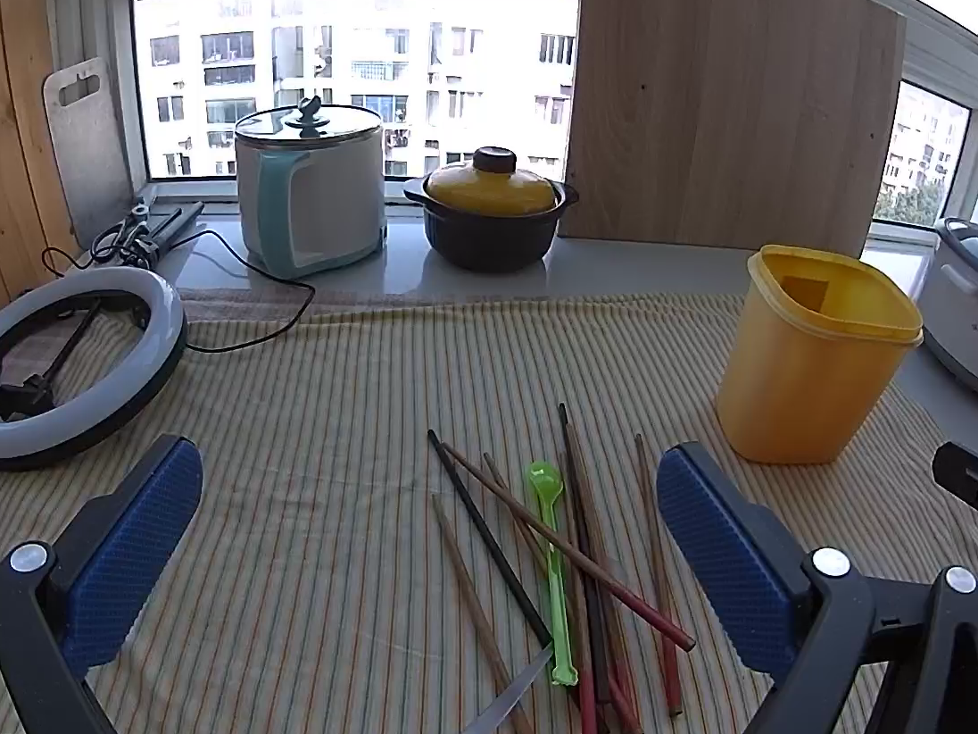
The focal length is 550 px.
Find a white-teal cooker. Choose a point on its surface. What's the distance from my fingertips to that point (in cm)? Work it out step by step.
Where the fingertips would meet: at (423, 430), depth ≈ 13.1 cm
White-teal cooker: at (310, 196), depth ≈ 53.4 cm
Ahead = object depth - fingertip depth = 53.4 - 13.1 = 40.3 cm
Right of the fingertips ≈ -11.2 cm
Down from the fingertips ≈ -12.5 cm
Distance = √(ahead² + right² + down²) = √(40.3² + (-11.2)² + (-12.5)²) = 43.7 cm
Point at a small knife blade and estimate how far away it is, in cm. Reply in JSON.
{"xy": [497, 704], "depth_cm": 21.2}
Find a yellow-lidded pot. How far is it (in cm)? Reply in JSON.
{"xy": [487, 210], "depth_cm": 57.3}
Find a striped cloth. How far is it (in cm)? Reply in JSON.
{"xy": [316, 437], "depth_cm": 38.4}
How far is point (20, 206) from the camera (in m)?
0.486
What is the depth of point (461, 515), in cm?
33.3
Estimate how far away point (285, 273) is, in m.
0.553
